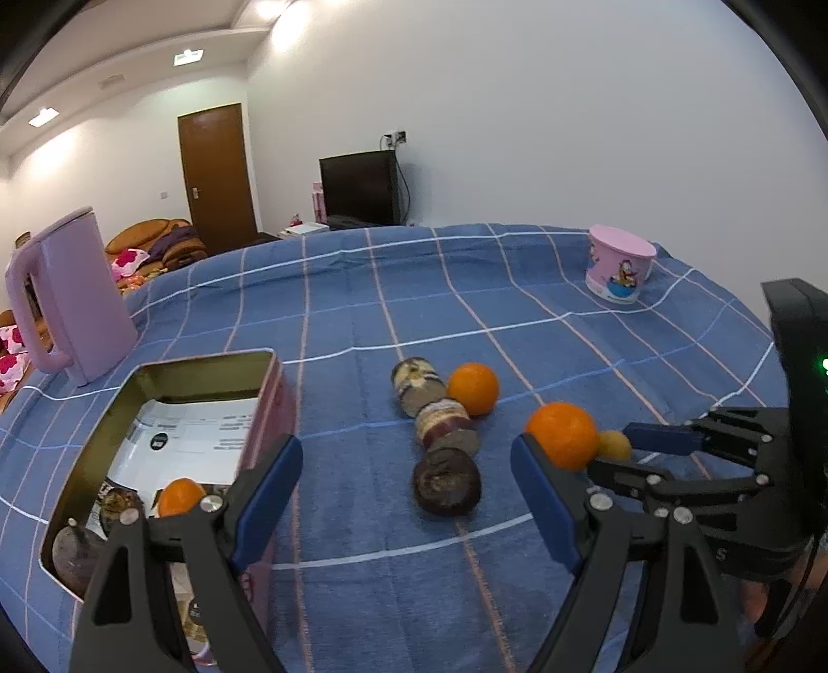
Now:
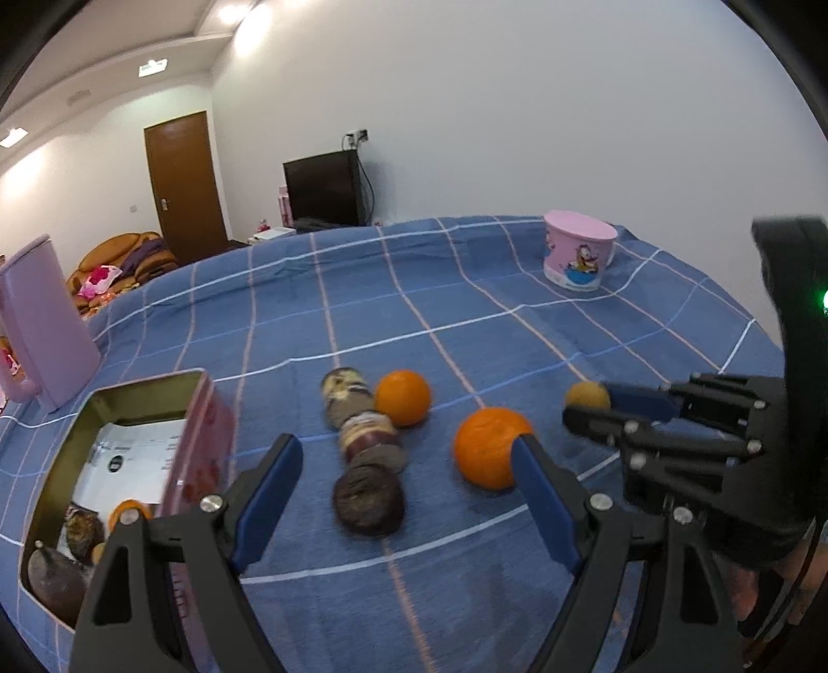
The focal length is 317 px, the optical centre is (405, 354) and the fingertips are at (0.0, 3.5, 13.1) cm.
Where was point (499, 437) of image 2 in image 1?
[567, 427]
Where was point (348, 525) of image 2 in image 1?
[427, 506]
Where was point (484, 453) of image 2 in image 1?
[554, 441]
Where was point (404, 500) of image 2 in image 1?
[480, 483]
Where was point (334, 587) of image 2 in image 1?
[410, 567]
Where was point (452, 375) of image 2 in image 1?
[511, 372]
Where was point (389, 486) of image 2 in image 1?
[469, 469]
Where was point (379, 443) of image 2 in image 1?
[459, 428]
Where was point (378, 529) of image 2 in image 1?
[457, 509]
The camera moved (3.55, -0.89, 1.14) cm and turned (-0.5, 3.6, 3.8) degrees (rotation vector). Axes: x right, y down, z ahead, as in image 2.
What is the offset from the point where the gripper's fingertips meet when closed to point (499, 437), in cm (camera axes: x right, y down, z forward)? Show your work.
Match in image 1: (567, 427)
Lens distortion: too large to triangulate
Depth: about 15.1 cm
Right of the camera: about 4.8 cm
Down from the camera: about 4.2 cm
Offset = (right, down, depth) - fingertips = (4.8, 4.2, 15.1) - (0.0, 3.5, 13.1) = (4.8, 0.7, 2.0) cm
Between the fingers? no
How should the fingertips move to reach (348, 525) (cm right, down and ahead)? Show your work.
Match in image 1: (427, 506)
Lens distortion: too large to triangulate
Depth: about 13.5 cm
Right of the camera: about -2.7 cm
Down from the camera: about 8.3 cm
Offset = (right, down, depth) - fingertips = (-2.7, 8.3, 13.5) - (0.0, 3.5, 13.1) = (-2.7, 4.8, 0.4) cm
Between the fingers? no
